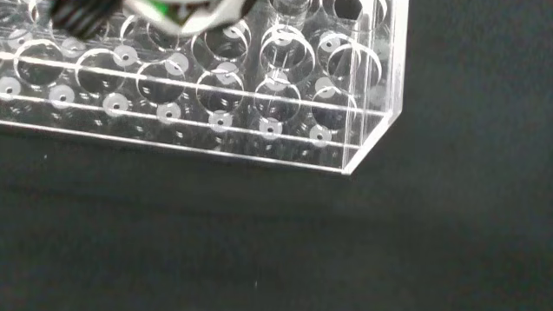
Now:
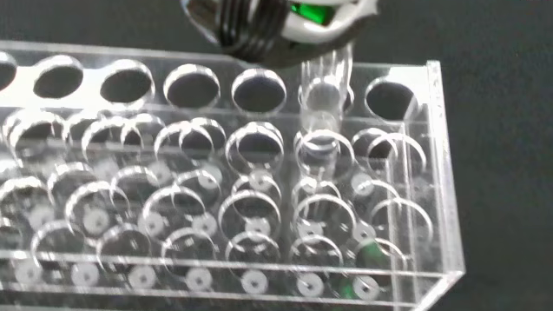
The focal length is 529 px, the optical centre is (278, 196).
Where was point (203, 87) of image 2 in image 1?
out of view
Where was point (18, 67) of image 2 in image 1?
out of view
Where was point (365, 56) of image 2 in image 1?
out of view
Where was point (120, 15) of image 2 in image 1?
out of view
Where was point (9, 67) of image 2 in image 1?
out of view
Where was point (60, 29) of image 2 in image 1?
out of view
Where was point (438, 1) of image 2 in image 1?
out of view
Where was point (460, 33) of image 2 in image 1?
out of view
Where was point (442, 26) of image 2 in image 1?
out of view
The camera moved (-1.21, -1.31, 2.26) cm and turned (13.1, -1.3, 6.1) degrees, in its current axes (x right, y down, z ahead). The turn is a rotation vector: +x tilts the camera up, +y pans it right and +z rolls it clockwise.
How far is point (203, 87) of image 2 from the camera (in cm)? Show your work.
Same point in image 1: out of view, so can't triangulate
Estimated depth ~ 27.8 cm
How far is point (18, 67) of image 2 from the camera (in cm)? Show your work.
Same point in image 1: out of view, so can't triangulate
Estimated depth ~ 27.8 cm
